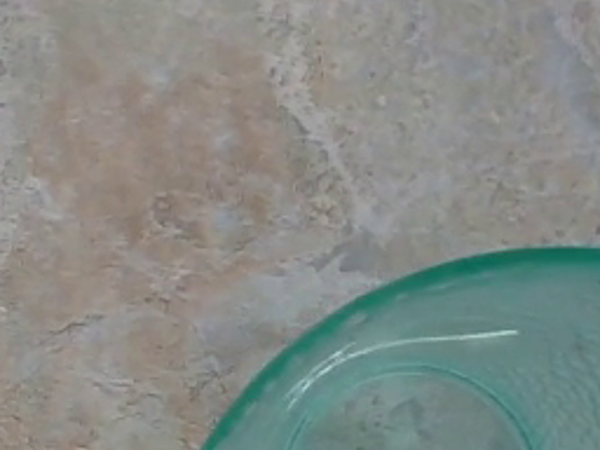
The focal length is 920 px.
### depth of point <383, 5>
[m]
I'd say 0.191 metres.

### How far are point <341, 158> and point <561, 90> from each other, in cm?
My estimate is 4.5 centimetres.

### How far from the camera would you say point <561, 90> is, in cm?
Close to 19.0 centimetres.

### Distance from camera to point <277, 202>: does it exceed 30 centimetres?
no

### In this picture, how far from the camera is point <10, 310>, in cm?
That's 18.1 centimetres.

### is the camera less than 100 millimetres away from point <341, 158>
no

